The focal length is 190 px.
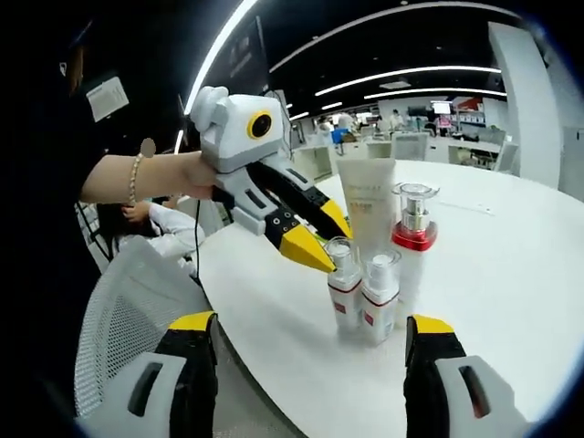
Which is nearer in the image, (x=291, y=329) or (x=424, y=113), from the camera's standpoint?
(x=291, y=329)

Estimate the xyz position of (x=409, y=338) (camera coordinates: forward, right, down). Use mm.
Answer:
(82, 59, 63)

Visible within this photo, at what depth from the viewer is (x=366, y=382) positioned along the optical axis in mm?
143

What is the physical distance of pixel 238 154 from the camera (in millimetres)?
157

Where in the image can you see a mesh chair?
[127,301]

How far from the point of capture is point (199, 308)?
0.291 meters

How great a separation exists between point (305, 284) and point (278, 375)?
0.528 feet

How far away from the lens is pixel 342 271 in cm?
15.8

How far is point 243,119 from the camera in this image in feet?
0.441

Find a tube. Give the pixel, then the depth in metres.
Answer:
(369, 208), 0.178 metres

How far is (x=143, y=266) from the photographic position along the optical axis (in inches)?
9.17

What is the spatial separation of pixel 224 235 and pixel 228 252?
12.8 cm

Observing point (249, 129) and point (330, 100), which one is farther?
point (330, 100)

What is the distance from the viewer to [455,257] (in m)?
0.259

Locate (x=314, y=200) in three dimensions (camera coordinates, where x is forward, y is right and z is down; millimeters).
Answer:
(181, 10, -25)

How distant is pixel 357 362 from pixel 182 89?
14.172 ft

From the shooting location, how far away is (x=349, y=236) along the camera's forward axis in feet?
0.571

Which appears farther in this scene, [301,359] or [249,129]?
[301,359]

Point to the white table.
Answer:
(511, 274)

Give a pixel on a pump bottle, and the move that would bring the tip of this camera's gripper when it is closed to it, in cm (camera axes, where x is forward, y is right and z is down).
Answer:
(412,239), offset (1.2, 7.8, -4.5)

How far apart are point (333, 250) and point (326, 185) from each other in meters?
0.694
